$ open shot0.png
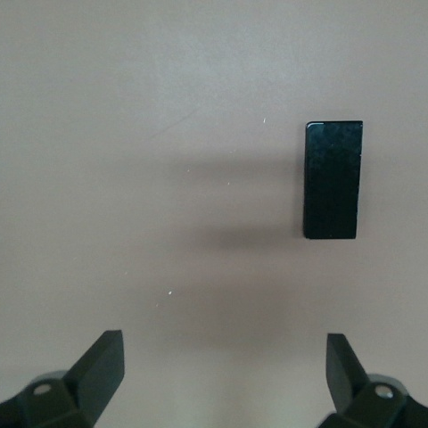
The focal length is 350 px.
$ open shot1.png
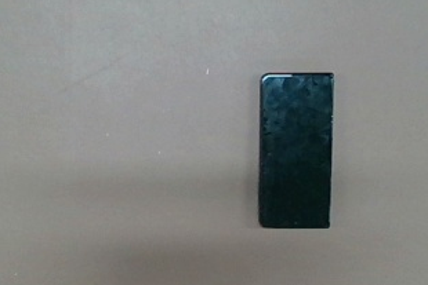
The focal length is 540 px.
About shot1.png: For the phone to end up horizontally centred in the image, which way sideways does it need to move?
left
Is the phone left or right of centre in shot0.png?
right
